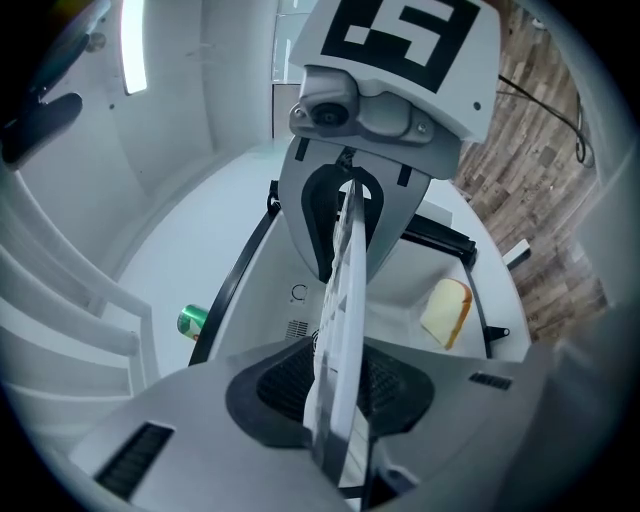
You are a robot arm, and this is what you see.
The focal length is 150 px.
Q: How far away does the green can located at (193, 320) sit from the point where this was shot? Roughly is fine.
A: 22 centimetres
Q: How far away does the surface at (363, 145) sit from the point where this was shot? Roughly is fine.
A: 7 centimetres
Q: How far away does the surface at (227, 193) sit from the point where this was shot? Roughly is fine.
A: 126 centimetres
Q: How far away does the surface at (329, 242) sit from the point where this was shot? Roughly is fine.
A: 12 centimetres
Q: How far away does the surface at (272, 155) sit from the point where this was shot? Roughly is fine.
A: 184 centimetres
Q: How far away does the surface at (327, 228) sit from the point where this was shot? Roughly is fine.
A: 12 centimetres
